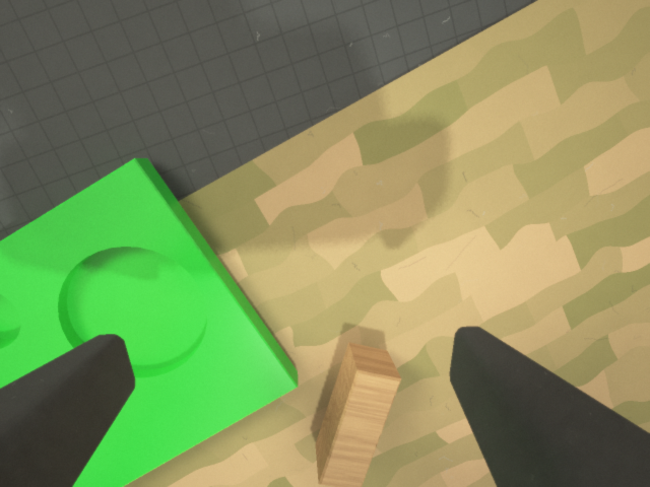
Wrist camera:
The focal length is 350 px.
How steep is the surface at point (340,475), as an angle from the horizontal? 0°
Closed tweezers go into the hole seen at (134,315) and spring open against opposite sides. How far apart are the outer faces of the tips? 2 inches
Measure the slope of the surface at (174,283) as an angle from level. 0°
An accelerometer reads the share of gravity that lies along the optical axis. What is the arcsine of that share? 75°
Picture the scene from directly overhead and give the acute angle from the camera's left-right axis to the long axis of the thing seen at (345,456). 74°
